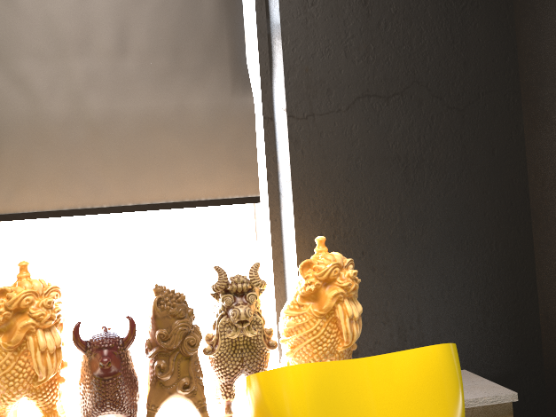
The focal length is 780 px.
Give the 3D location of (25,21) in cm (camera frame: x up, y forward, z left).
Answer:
(79, 322, 107)

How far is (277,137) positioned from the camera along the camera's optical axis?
347cm

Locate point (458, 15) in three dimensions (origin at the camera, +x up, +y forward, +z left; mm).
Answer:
(864, 3509, -809)

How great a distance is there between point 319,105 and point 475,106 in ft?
2.40

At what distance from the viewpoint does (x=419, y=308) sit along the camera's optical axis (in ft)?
11.4

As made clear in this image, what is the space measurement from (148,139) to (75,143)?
1.02 ft

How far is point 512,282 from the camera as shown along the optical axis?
3599 mm

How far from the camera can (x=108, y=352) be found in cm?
265

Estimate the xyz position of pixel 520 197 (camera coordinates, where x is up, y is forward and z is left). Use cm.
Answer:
(5, 360, -108)

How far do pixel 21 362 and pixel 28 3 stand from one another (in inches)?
60.0

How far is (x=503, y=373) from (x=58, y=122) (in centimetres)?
223

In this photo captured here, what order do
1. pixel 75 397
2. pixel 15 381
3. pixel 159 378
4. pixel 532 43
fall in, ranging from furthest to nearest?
pixel 532 43
pixel 75 397
pixel 159 378
pixel 15 381

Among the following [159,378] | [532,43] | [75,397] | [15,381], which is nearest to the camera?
[15,381]

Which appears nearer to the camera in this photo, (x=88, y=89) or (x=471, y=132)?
(x=88, y=89)

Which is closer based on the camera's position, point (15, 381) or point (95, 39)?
point (15, 381)

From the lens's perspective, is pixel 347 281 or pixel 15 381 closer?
pixel 15 381

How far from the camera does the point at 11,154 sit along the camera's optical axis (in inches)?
126

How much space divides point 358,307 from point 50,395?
3.68 ft

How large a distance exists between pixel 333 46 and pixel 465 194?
88 cm

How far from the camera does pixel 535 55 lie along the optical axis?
3.46 meters

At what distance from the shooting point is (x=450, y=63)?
11.5ft

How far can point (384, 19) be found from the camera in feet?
11.2

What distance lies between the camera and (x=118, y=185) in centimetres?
334
